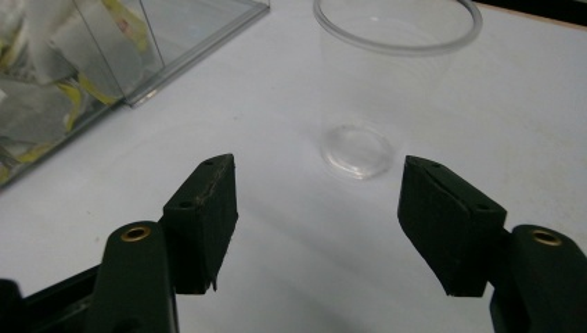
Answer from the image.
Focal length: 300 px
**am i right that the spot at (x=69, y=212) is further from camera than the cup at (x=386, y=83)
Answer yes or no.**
yes

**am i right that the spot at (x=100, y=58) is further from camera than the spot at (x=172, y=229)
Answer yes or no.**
yes

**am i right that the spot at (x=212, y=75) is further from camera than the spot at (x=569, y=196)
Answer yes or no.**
yes

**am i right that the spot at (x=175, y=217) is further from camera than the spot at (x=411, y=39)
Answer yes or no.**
no

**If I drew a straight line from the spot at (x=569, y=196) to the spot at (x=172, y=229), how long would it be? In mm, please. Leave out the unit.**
224

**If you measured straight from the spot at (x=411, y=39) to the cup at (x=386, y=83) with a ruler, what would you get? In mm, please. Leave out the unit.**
37

